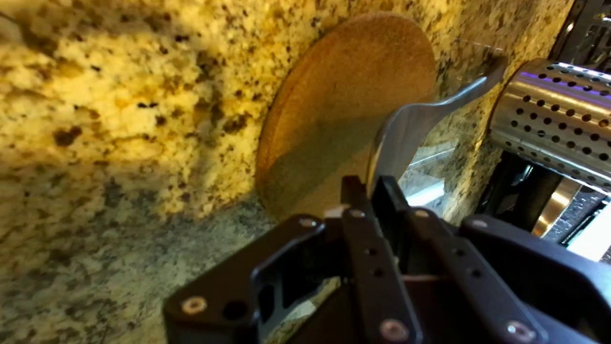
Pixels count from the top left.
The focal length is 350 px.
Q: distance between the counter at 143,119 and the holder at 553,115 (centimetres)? Roughly 40.5 centimetres
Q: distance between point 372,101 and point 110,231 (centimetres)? Roughly 17.9 centimetres
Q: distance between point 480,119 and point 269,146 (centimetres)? Roughly 30.8 centimetres
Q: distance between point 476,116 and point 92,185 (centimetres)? Roughly 38.3 centimetres
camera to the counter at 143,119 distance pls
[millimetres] Roughly 160 millimetres
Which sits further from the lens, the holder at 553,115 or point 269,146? The holder at 553,115
